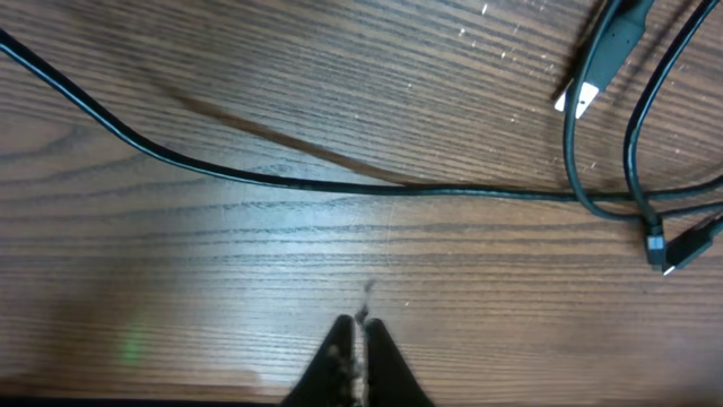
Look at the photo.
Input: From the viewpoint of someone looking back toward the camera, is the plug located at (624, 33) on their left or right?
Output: left
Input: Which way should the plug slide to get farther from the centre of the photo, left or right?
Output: right
